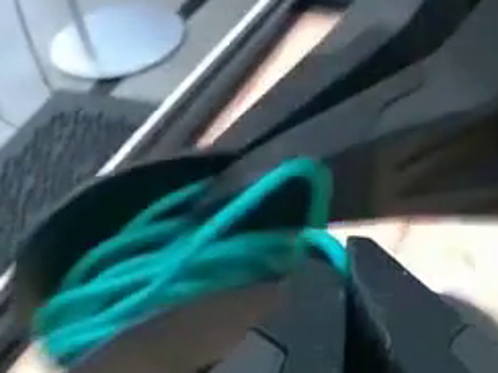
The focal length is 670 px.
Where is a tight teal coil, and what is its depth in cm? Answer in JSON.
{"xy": [171, 261], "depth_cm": 11.8}
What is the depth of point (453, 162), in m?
0.13
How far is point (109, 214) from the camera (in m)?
0.13
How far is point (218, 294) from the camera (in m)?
0.12
